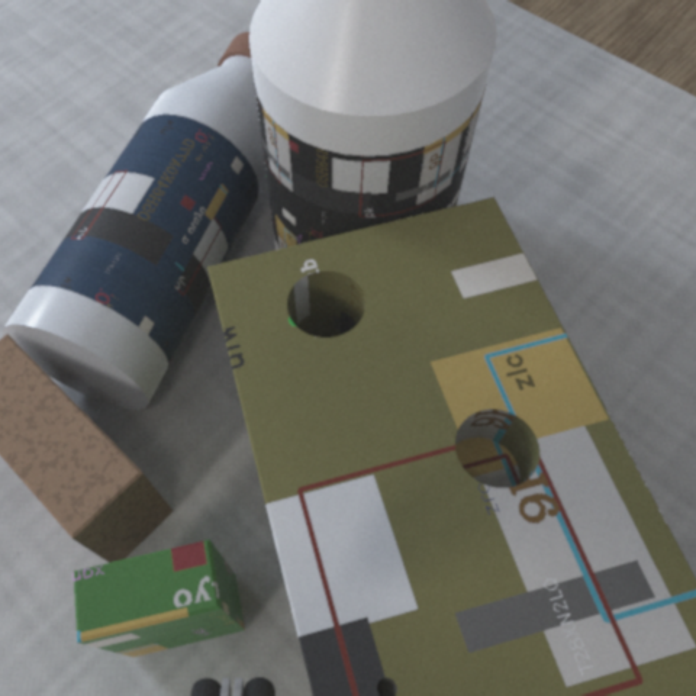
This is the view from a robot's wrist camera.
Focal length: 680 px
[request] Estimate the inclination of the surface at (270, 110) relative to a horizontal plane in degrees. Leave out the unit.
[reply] 90
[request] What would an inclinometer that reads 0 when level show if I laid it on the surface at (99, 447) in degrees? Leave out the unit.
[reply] 0
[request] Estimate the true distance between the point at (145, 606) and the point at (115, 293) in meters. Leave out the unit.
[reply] 0.096
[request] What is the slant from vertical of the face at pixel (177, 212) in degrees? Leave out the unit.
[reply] 56
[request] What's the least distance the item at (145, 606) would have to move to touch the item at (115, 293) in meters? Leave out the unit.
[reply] 0.058
